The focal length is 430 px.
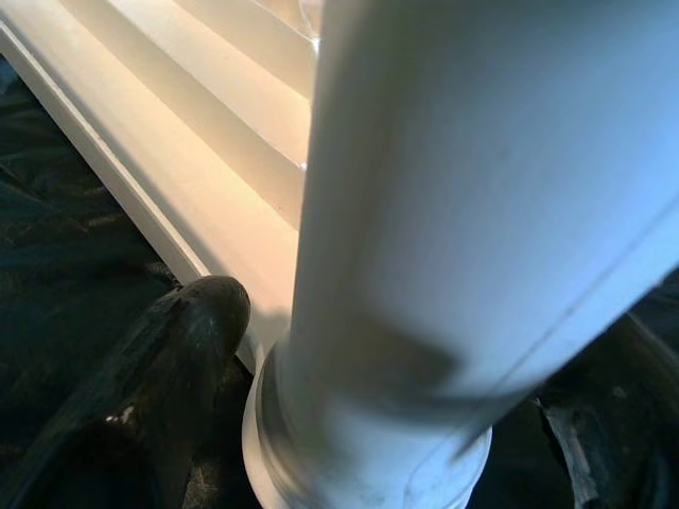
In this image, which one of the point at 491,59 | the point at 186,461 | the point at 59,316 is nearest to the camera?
the point at 491,59

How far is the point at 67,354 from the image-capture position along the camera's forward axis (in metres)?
0.132

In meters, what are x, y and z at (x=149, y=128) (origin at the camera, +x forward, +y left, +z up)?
(0.184, 0.083, 0.051)

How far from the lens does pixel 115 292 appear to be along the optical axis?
14.9 centimetres

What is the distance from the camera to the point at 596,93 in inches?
2.03

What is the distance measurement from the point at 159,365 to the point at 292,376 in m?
0.023

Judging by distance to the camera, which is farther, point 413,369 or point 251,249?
point 251,249

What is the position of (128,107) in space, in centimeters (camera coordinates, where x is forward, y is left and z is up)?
(19.1, 9.5, 6.3)

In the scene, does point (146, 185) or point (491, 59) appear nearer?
point (491, 59)

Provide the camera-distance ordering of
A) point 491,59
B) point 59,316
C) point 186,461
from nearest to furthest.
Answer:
point 491,59 < point 186,461 < point 59,316

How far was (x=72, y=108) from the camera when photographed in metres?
0.184

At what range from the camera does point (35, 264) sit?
0.497 ft

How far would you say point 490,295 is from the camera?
0.052 m

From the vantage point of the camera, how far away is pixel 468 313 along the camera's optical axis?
0.053 m

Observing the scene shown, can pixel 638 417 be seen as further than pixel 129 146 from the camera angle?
No

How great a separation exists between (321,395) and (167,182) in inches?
5.07

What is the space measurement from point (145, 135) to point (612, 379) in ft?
0.603

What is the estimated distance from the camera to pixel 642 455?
0.060m

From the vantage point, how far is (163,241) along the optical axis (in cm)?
15.4

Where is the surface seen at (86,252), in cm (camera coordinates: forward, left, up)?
(15.8, 9.5, -0.2)

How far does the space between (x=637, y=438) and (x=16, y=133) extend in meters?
0.244
